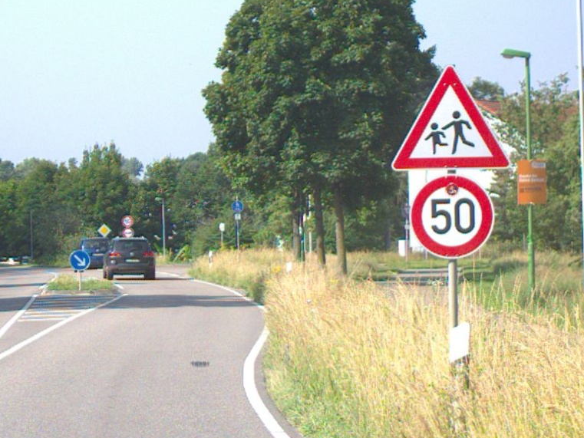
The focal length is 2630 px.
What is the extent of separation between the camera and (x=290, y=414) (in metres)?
22.9

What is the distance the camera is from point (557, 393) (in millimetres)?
13890

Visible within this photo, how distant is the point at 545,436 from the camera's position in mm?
12708

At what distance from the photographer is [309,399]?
80.8ft

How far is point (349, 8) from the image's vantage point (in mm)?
77856

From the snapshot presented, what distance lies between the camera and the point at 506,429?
13.4 m

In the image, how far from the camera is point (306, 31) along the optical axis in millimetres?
76872

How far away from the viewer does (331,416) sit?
2132 cm
